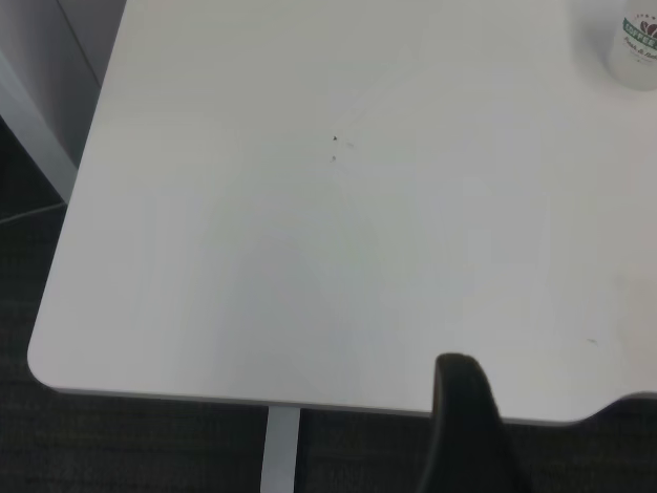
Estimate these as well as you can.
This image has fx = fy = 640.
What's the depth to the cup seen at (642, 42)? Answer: About 22 inches
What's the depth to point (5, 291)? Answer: About 54 inches
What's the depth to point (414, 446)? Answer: About 47 inches
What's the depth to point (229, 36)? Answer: About 25 inches
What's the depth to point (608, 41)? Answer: About 24 inches
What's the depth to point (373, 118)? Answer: About 23 inches
